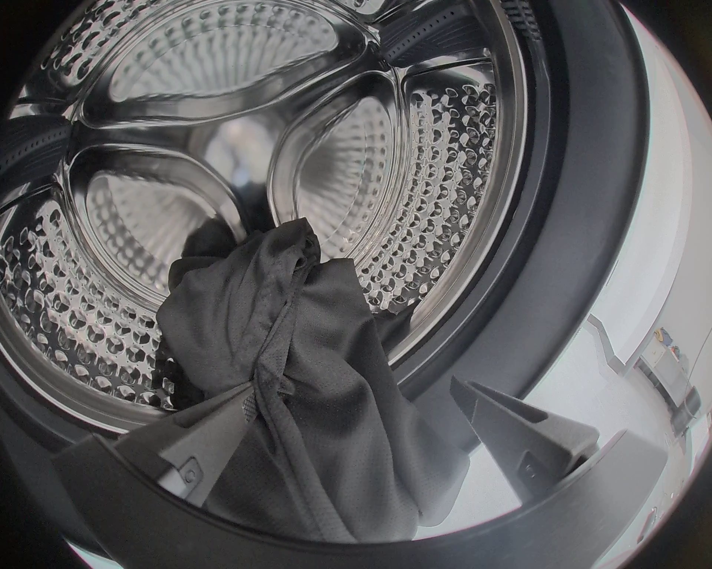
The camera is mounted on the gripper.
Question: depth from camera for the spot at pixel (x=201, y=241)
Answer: It's roughly 20.1 cm from the lens.

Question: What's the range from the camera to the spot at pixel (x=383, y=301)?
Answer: I'd estimate 29.7 cm.

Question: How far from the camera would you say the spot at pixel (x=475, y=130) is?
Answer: 16.9 cm from the camera.

